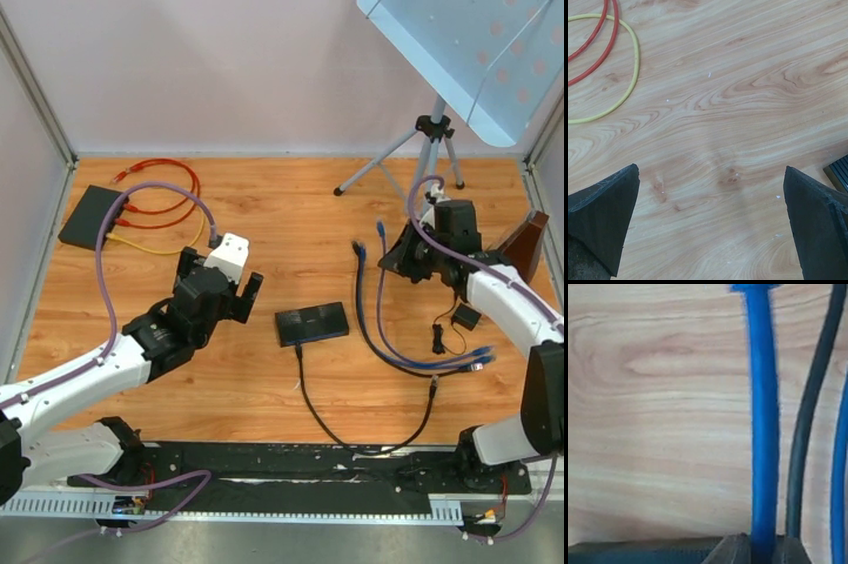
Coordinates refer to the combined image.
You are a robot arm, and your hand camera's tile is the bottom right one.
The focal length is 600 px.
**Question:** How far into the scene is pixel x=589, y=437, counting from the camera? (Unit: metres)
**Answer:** 0.353 metres

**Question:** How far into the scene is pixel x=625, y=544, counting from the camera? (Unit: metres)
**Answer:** 0.328 metres

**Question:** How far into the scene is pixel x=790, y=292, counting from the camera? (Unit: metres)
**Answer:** 0.263 metres

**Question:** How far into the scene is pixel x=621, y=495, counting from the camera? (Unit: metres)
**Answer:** 0.341 metres

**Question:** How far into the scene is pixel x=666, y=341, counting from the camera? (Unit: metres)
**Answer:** 0.309 metres

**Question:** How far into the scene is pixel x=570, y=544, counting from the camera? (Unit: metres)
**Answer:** 0.373 metres

